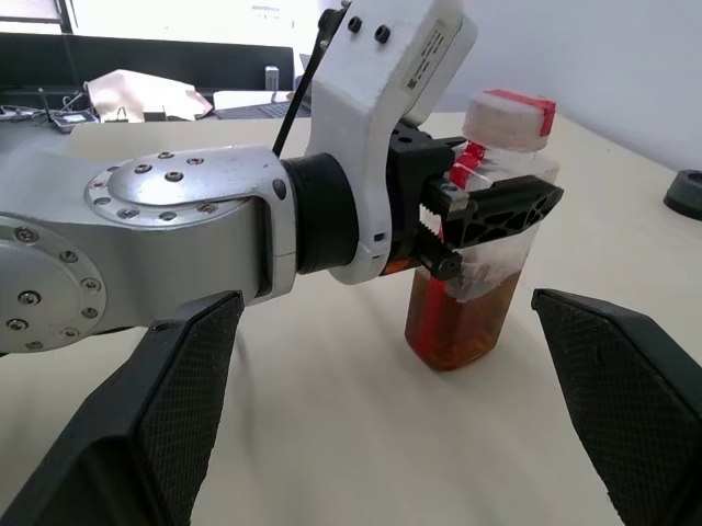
What is the distance between the camera and the white cap located at (x=506, y=119)? Roughly is fine.
18 cm
How long is the white cap located at (x=506, y=119) please? Roughly is fine.
4 cm
the white cap located at (x=506, y=119) broader than 5 cm
no
